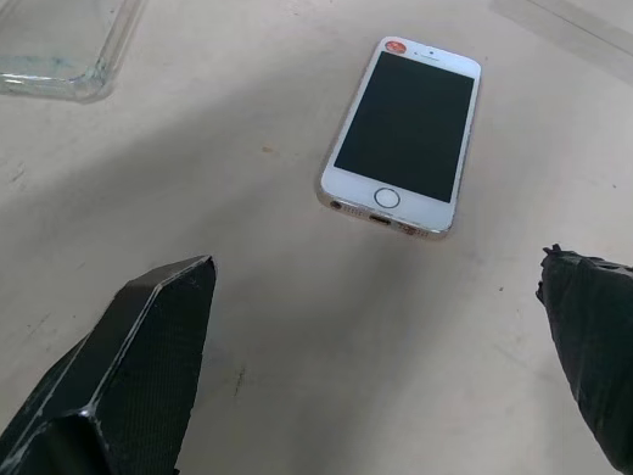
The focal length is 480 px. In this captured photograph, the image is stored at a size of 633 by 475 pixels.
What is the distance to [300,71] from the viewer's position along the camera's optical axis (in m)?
0.237

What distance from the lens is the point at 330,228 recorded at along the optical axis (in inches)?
7.34

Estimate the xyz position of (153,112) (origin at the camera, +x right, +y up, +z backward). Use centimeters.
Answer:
(-7.1, 5.5, -21.1)

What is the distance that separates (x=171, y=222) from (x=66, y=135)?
64 mm

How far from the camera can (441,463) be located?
0.456 ft

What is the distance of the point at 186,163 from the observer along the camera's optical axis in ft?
0.646

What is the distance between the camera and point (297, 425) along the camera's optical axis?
5.57 inches

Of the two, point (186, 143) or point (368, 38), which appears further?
point (368, 38)

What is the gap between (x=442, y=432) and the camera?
14.4 cm

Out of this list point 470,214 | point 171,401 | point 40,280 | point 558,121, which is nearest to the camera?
point 171,401

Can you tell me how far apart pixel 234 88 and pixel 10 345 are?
0.140 m

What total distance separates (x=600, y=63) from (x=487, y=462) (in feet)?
0.785

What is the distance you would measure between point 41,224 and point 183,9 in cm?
14.7

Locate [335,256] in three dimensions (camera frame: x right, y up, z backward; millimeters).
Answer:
(7, -7, -179)

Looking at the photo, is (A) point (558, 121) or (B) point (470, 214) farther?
(A) point (558, 121)

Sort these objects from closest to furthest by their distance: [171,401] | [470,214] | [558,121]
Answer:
[171,401] → [470,214] → [558,121]

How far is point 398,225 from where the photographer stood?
189 millimetres

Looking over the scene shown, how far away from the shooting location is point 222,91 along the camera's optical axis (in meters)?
0.223

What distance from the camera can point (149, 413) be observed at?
70 millimetres

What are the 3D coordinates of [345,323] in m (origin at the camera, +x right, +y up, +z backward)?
(0.010, -0.029, -0.163)

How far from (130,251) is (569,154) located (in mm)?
196

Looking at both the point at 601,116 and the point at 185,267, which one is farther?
the point at 601,116

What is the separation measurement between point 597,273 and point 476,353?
3.36 inches
